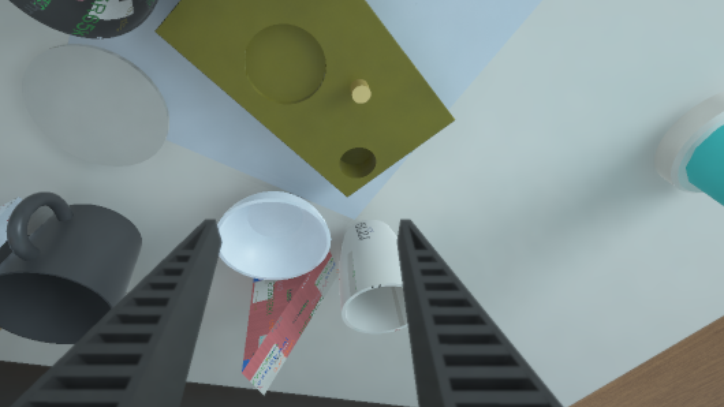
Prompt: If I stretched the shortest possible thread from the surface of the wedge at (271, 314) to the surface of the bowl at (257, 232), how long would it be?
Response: 0.8 cm

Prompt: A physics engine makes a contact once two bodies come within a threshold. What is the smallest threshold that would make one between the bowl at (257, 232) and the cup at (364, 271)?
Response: 1.4 cm

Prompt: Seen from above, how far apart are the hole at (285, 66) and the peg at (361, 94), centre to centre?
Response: 4.7 cm

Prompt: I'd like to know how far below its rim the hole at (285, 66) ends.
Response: 0.4 cm

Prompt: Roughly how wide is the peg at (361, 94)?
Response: 1.1 cm

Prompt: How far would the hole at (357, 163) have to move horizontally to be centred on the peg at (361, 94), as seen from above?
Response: 5.7 cm

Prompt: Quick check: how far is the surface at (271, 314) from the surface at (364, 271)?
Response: 9.1 cm

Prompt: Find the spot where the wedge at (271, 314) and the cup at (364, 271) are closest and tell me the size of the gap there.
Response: 1.6 cm

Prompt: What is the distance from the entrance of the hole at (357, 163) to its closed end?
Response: 1.8 cm

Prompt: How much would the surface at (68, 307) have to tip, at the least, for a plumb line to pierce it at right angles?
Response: 85 degrees

